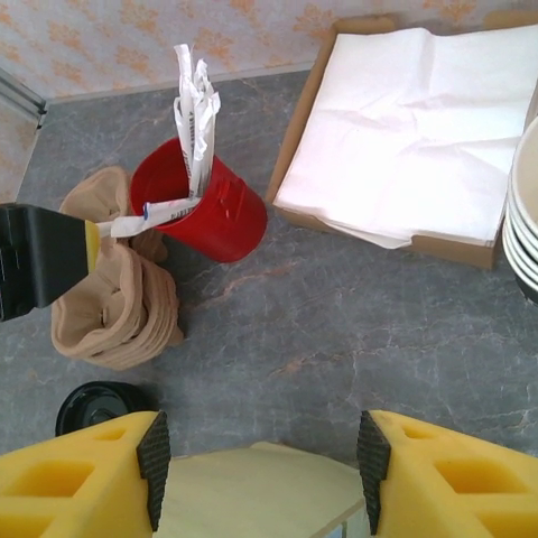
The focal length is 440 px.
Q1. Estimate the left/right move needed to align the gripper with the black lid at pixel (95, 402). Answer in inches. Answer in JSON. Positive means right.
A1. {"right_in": -7.0}

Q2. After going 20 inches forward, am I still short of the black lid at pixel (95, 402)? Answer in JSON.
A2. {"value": false}

